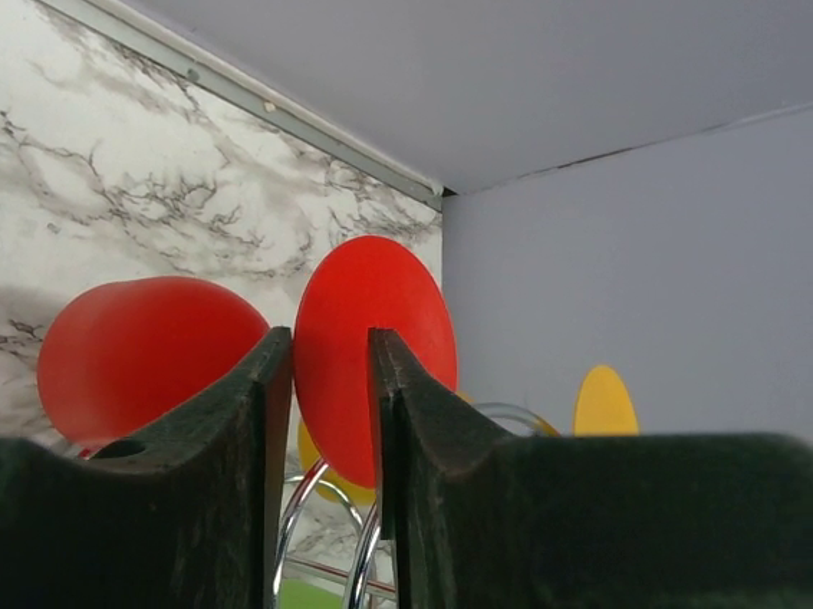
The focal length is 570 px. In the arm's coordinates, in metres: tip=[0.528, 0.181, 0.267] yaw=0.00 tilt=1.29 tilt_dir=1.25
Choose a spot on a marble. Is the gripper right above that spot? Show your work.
Marble: pixel (63, 167)
Going straight down, the gripper lands at: (314, 338)
Error right in the picture ≈ 0.011 m, ignoring height (the point only appears left of the landing spot because of the viewpoint)
Error up in the picture ≈ 0.129 m
Picture right, in the arm's axes = (cos(yaw), sin(yaw)) = (cos(0.00), sin(0.00)) = (1.000, 0.000)
Picture up, in the arm's axes = (-sin(yaw), cos(yaw)) = (0.000, 1.000)
Move = error right × picture right + error up × picture up = 0.011 × (1.000, 0.000) + 0.129 × (0.000, 1.000) = (0.011, 0.129) m
Target = tip + move = (0.528, 0.181) + (0.011, 0.129) = (0.539, 0.310) m
Length of the move = √(0.011² + 0.129²) = 0.129 m
Lined up (within 0.02 m)? 0.129 ≥ 0.02, so no
